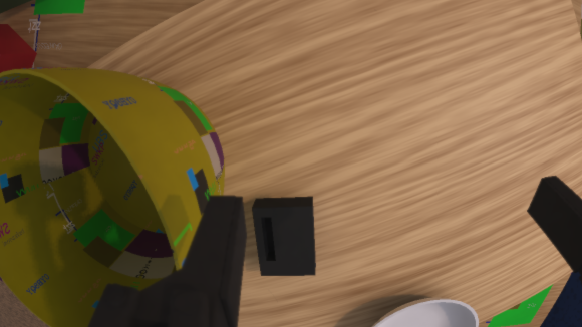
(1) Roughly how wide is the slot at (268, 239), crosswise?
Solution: 7 millimetres
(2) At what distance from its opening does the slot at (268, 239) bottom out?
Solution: 13 millimetres
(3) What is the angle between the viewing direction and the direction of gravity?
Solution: 18°
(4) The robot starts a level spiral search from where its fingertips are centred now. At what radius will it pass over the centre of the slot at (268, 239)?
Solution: 103 millimetres
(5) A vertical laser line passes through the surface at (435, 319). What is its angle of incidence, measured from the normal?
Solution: 0°
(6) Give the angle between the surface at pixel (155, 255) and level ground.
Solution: 79°
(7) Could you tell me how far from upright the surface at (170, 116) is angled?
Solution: 5°
